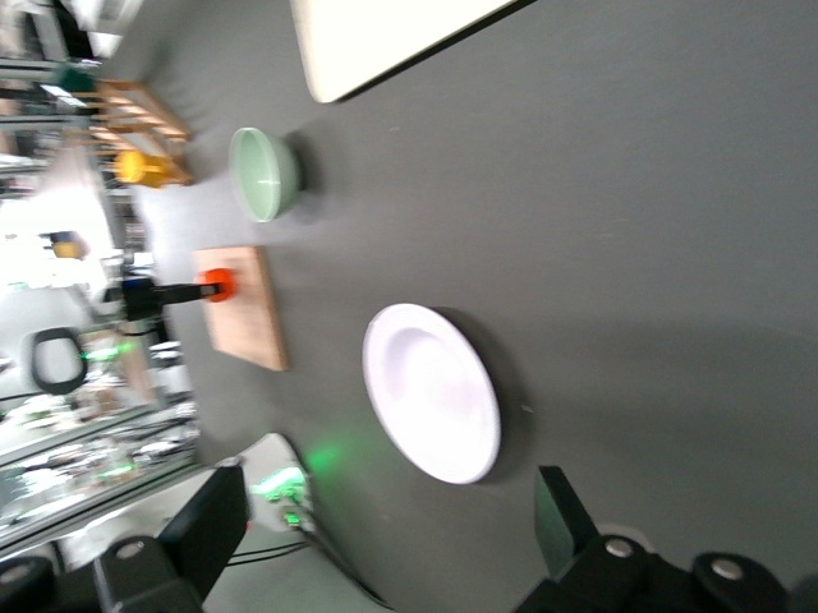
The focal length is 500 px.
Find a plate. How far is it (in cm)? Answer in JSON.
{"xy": [430, 390], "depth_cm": 60.6}
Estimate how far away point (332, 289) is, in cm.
73.3
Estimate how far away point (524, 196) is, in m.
0.442
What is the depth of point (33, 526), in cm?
135.7
